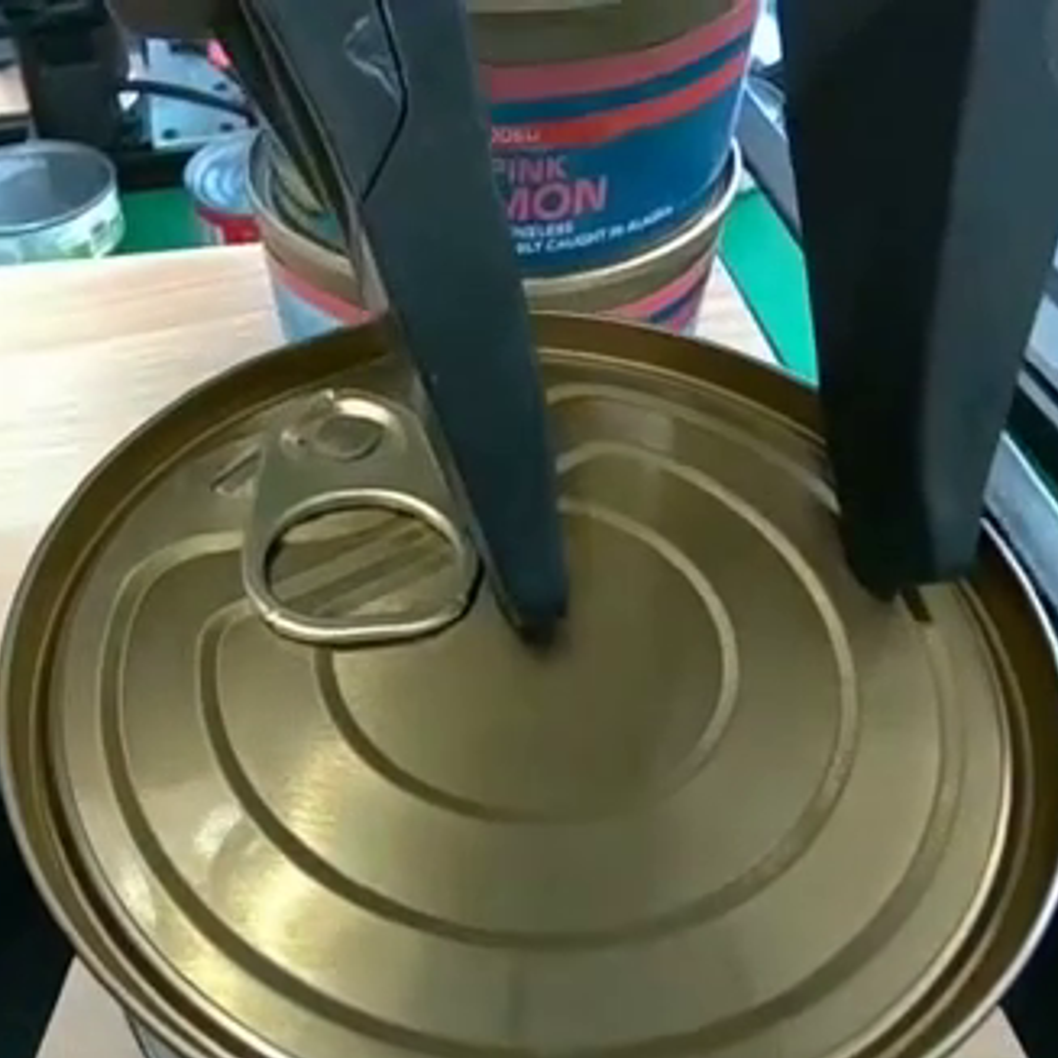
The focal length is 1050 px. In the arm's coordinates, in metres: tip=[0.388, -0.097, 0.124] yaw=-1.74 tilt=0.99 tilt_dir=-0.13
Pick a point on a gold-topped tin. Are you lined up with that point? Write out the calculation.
Gold-topped tin: at (541, 810)
Going straight down, the gripper lands at: (539, 763)
Gap right in the picture ≈ -0.002 m
Gap up in the picture ≈ -0.018 m
Picture right, in the arm's axes = (cos(yaw), sin(yaw)) = (cos(-1.74), sin(-1.74)) = (-0.168, -0.986)
Picture up, in the arm's axes = (-sin(yaw), cos(yaw)) = (0.986, -0.168)
Move = gap right · picture right + gap up · picture up = -0.002 · (-0.168, -0.986) + (-0.018) · (0.986, -0.168) = (-0.017, 0.005) m
Target = tip + move = (0.388, -0.097) + (-0.017, 0.005) = (0.371, -0.092) m
Distance to move = √((-0.017)² + 0.005²) = 0.018 m
Lined up (within 0.02 m)? 0.018 < 0.02, so yes
